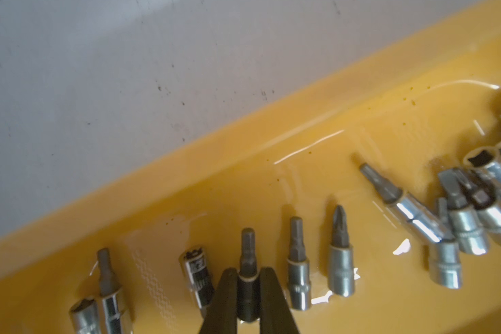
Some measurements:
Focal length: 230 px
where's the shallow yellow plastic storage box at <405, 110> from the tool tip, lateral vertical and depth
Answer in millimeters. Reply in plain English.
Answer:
The fingertips need to go 79 mm right, 52 mm up and 34 mm forward.
